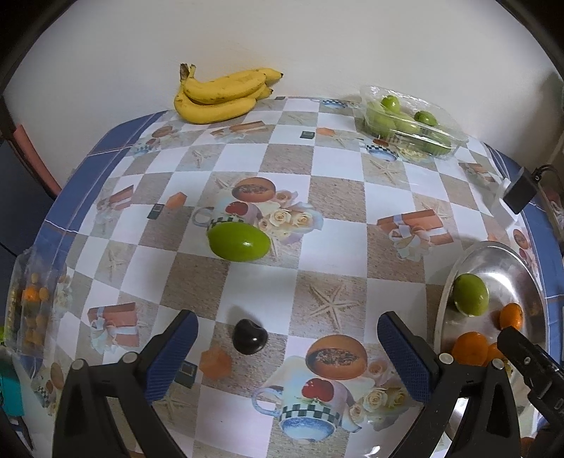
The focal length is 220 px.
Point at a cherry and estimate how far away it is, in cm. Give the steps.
Location: (249, 336)
Edges: (235, 324), (261, 350)
Size in the image = √((261 - 235)² + (350 - 324)²) = 37 px
True size ≈ 2.8 cm
Depth = focal length × true size / size in the image = 220 × 2.8 / 37 = 16.6 cm
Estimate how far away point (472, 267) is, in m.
0.175
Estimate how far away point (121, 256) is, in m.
0.220
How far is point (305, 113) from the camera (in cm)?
34.0
